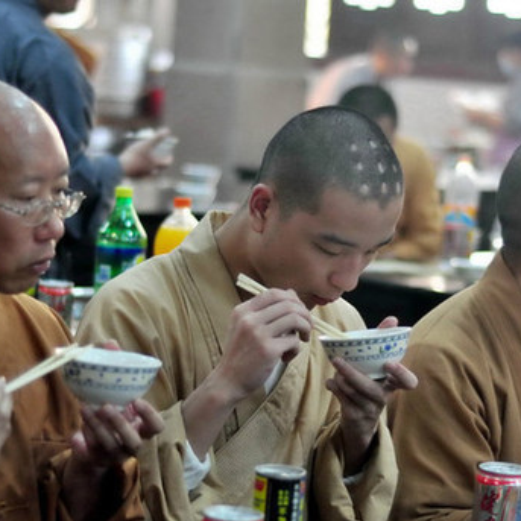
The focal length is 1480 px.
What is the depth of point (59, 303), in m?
3.650
